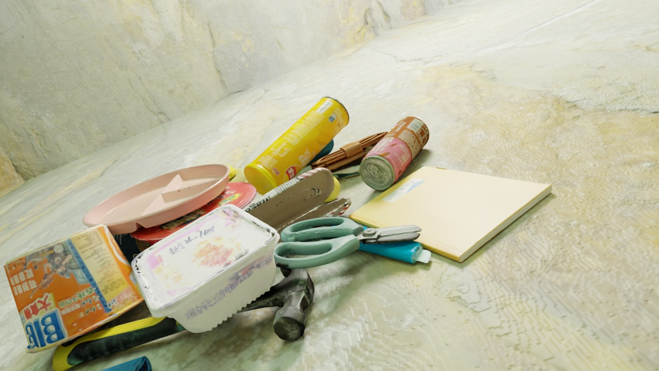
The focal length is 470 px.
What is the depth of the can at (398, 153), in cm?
71.4
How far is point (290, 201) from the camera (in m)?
0.591
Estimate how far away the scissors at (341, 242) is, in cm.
54.4
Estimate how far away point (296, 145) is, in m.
0.792
